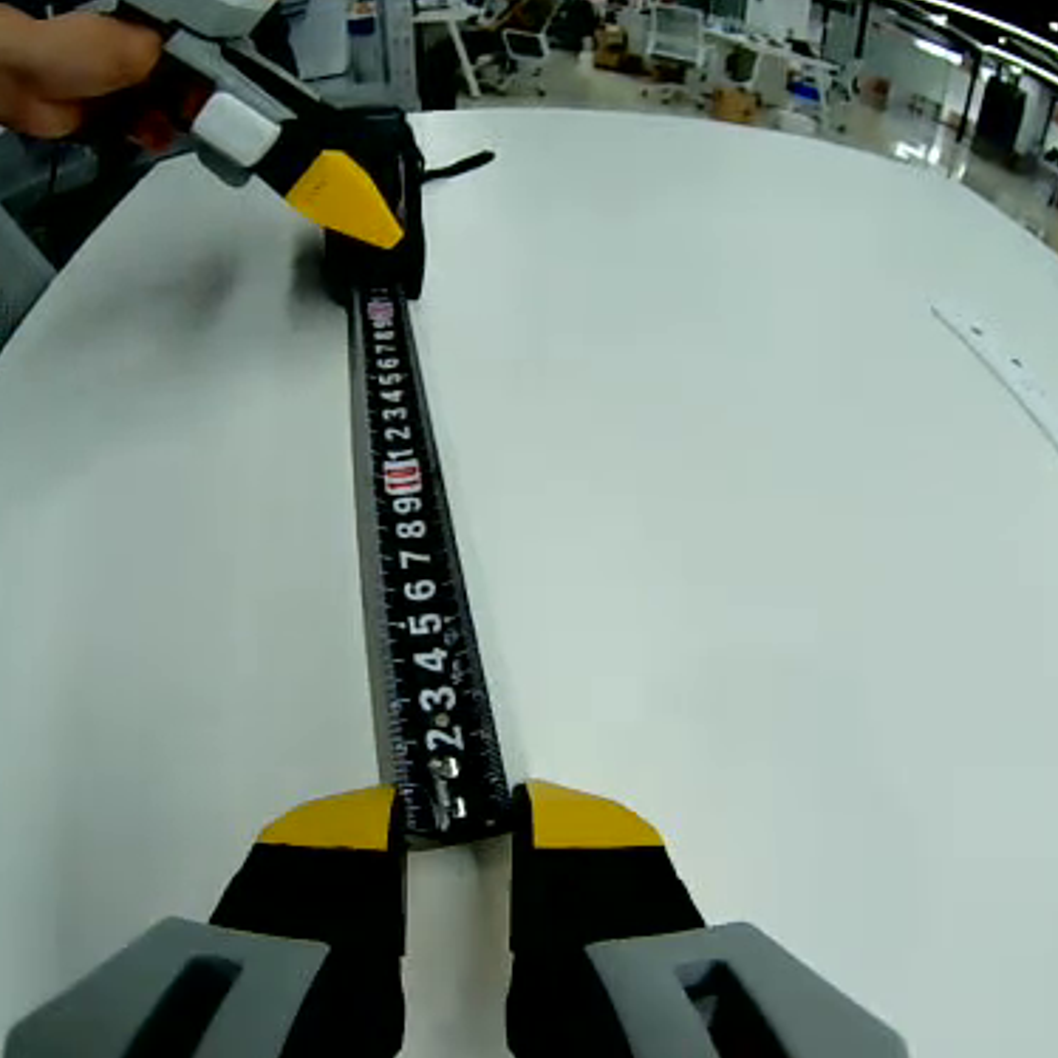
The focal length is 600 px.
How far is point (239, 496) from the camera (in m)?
0.189
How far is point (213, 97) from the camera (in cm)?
18.5
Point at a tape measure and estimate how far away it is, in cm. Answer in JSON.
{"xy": [451, 787], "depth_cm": 11.0}
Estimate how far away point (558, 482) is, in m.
0.192
